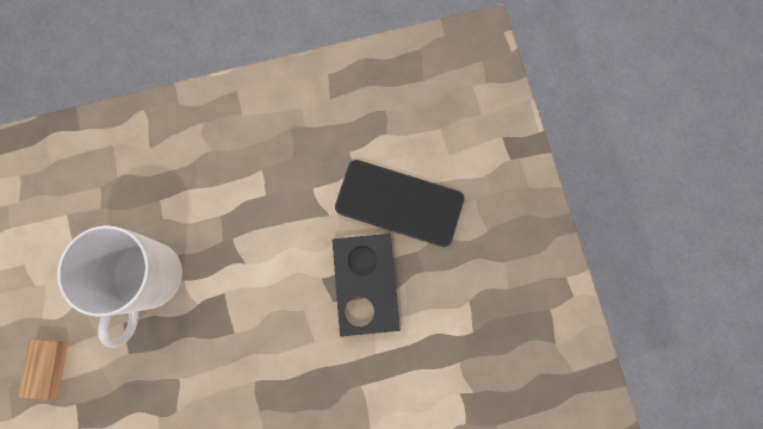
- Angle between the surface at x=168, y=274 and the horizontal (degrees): 87
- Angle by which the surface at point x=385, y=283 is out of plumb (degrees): 90
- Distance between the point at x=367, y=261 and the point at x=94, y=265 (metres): 0.321
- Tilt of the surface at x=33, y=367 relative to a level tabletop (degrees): 0
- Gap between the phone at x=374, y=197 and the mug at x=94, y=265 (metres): 0.205
